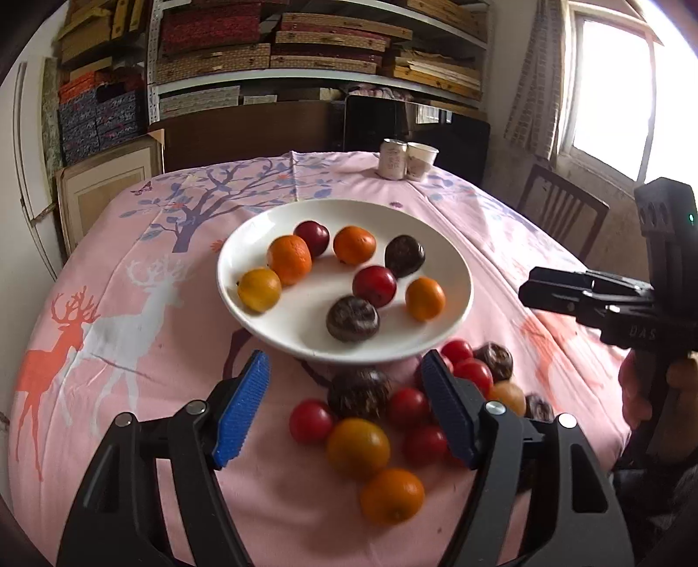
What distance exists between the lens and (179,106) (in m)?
0.86

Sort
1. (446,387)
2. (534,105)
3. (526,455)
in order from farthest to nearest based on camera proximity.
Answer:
(534,105) > (446,387) > (526,455)

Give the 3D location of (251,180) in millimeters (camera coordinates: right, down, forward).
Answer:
(-202, -227, 518)

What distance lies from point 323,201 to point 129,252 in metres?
0.29

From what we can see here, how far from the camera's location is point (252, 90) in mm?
1005

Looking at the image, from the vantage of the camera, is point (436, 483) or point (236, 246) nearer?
point (436, 483)

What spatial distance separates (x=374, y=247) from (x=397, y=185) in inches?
13.12

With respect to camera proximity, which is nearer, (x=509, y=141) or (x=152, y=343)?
(x=152, y=343)

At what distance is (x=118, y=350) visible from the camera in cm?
17.9

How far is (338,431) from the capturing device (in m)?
0.14

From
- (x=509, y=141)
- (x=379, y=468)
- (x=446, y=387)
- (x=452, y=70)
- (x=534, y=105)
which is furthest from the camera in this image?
(x=509, y=141)

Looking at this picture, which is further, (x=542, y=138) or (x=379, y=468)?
(x=542, y=138)

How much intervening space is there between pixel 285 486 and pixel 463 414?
0.403ft

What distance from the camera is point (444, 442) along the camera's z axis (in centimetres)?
14.0

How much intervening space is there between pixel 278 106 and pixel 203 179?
0.78m

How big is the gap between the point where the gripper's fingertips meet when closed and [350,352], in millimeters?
75

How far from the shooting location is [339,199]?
36.1 centimetres

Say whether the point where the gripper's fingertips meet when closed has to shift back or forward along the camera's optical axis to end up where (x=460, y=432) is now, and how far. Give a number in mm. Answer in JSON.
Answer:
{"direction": "back", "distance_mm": 59}

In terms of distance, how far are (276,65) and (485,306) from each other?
1.29 meters

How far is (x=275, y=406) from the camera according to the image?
0.569 feet

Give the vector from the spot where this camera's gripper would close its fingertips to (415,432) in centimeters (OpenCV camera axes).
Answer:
(4.4, 5.6, 1.5)

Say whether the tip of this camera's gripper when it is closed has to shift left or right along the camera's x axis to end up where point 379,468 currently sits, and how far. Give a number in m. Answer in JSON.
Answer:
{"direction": "right", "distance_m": 0.019}

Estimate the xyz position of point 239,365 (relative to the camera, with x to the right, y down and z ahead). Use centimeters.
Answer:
(-8.4, 6.2, 19.6)

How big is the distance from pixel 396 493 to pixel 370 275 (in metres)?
0.17

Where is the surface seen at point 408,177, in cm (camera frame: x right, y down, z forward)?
(15.0, -26.3, 59.4)

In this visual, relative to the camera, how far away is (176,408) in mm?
156

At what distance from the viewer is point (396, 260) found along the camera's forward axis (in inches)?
10.47
